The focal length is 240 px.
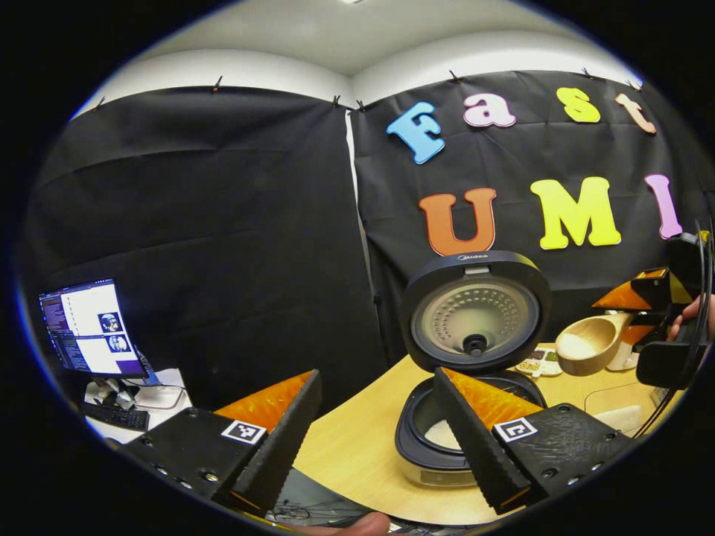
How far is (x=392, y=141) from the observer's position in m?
0.95

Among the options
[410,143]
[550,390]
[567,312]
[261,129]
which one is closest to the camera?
[550,390]

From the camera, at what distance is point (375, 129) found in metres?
0.99

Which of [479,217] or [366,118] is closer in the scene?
[479,217]

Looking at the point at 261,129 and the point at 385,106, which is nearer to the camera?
the point at 261,129

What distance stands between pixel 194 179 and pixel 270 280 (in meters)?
0.49

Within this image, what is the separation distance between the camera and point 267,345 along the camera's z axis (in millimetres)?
791

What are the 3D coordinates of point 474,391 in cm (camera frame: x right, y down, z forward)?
(6.0, 7.5, 9.9)

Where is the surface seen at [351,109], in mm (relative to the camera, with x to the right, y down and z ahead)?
(-64, -977, 1024)

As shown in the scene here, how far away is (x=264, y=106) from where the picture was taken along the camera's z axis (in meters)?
0.71

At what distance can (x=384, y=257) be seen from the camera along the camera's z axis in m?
1.05

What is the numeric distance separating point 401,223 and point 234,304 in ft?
2.44

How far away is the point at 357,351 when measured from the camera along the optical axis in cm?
106.6

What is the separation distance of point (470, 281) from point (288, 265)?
0.71 meters

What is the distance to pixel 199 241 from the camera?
2.102ft

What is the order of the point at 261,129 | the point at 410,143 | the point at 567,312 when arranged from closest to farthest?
the point at 567,312
the point at 261,129
the point at 410,143

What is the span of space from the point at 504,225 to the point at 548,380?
0.60 metres

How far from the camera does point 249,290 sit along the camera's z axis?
29.95 inches

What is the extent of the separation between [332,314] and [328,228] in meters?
0.41

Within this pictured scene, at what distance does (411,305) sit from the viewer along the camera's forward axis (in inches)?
12.04

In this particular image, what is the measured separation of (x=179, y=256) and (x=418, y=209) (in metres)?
0.91

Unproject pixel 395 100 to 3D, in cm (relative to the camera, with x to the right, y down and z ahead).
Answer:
(16.1, -95.1, 89.5)

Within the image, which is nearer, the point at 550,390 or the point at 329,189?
the point at 550,390
